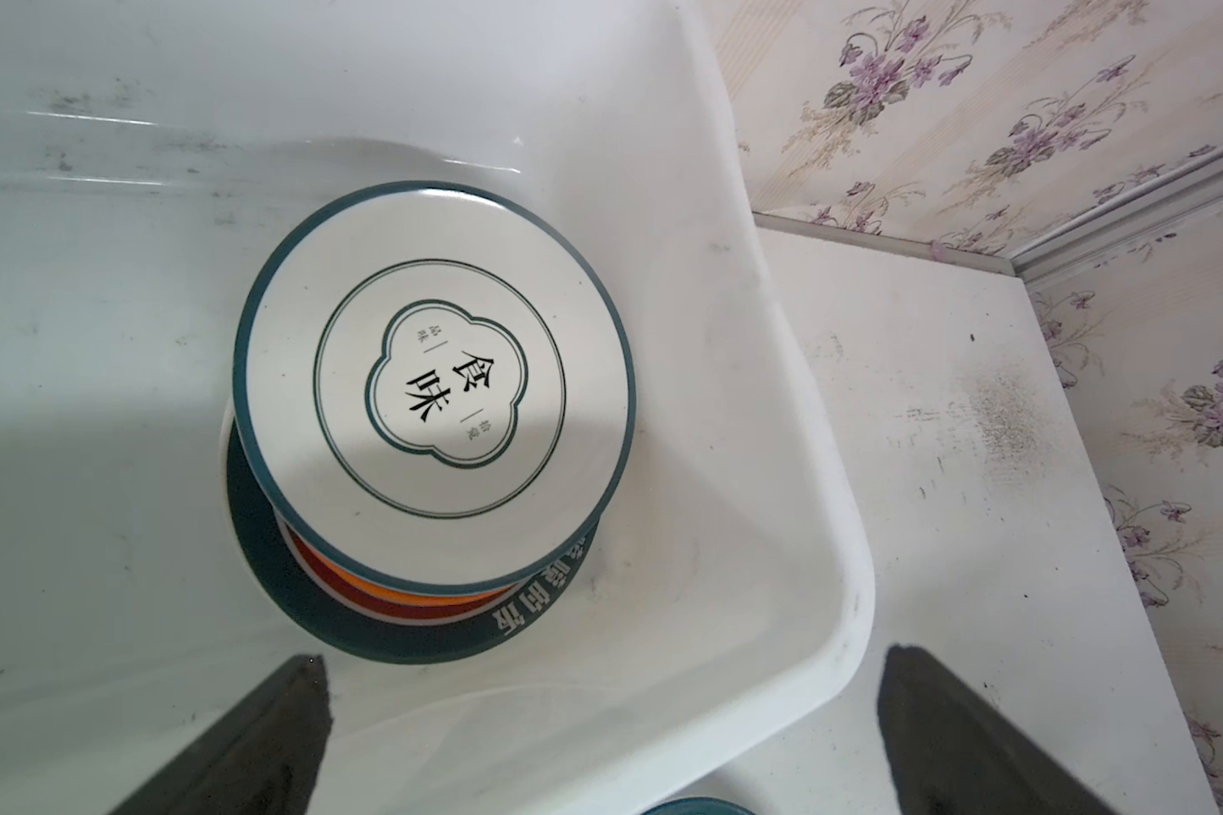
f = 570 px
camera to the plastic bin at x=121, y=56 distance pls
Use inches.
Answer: approx. 9.6 inches
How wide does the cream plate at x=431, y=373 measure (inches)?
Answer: approx. 7.0 inches
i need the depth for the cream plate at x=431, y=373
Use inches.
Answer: approx. 10.5 inches
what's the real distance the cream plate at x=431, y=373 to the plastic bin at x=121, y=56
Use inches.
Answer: approx. 7.1 inches
